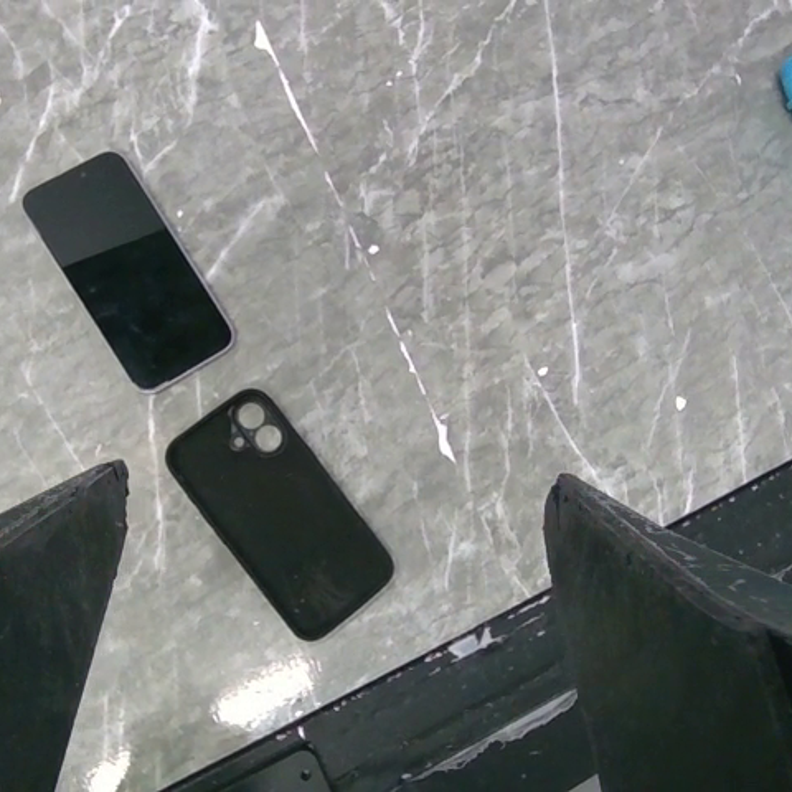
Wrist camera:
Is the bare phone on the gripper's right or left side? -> Left.
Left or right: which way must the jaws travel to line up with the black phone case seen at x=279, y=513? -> Left.
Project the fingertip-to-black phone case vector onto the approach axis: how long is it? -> 144 mm.
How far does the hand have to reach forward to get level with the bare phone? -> 262 mm.
